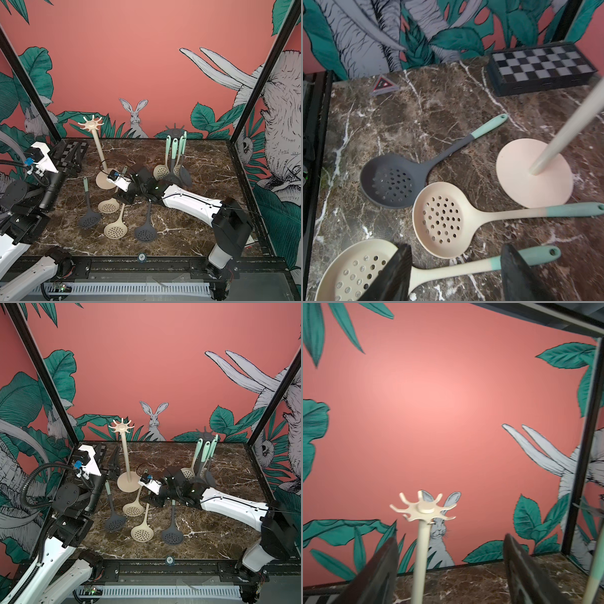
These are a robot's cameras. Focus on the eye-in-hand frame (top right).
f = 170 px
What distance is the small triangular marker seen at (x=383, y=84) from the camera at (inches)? Somewhere near 16.9 in.
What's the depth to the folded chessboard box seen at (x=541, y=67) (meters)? Around 0.416 m.
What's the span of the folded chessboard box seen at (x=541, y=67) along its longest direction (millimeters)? Estimated 256 mm.
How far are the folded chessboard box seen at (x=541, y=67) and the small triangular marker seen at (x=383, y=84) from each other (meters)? Straight line: 0.396 m.
